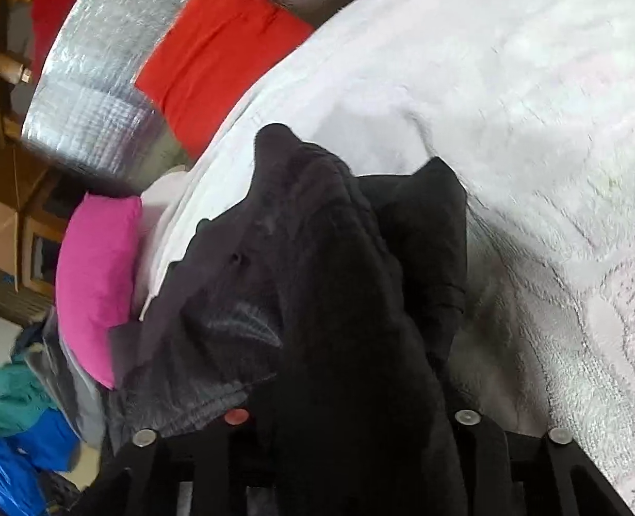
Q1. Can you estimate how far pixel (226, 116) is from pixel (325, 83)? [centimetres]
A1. 36.4 cm.

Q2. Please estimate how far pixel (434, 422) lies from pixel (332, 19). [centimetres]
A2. 58.4 cm.

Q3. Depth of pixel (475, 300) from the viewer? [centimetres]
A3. 12.2 cm.

